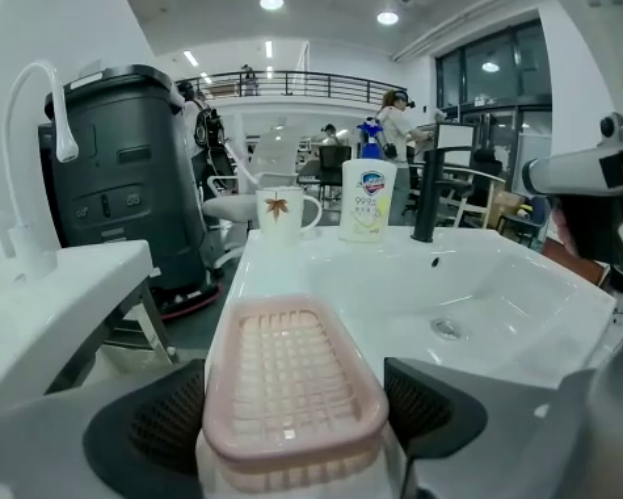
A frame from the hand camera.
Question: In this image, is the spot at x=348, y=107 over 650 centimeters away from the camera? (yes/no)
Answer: No

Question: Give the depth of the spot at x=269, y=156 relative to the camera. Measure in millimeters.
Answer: 1196 millimeters

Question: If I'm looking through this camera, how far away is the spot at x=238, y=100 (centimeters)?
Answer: 446.3 centimeters

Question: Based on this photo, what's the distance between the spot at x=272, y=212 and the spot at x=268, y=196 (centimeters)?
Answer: 2.4 centimeters

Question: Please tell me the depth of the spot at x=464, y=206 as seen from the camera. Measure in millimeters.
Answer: 1539 millimeters

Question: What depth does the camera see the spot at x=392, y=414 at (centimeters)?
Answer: 7.6 centimeters

